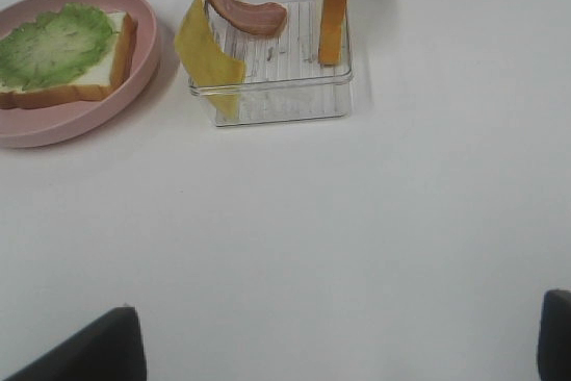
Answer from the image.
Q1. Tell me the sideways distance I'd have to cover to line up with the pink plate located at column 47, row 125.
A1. left by 9.6 in

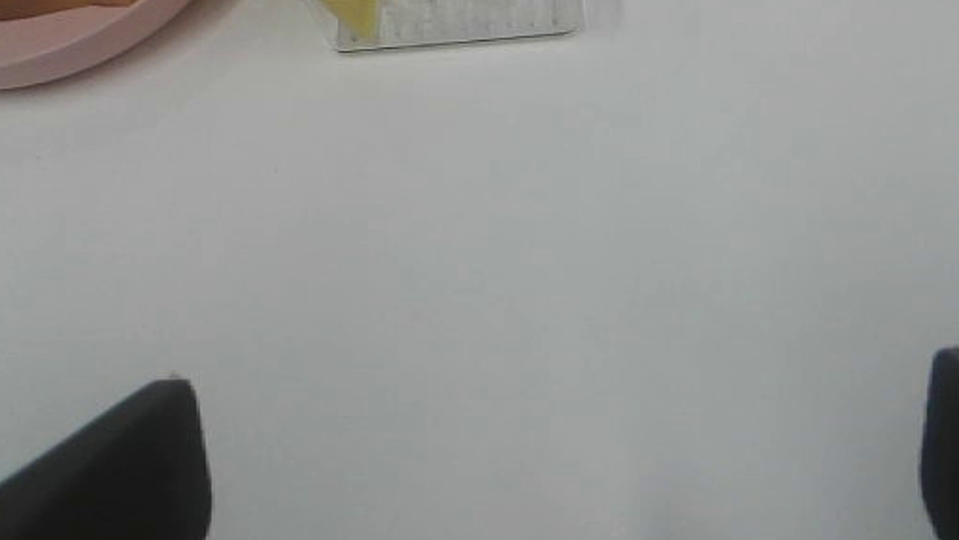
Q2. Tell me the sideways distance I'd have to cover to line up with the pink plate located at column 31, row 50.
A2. left by 9.6 in

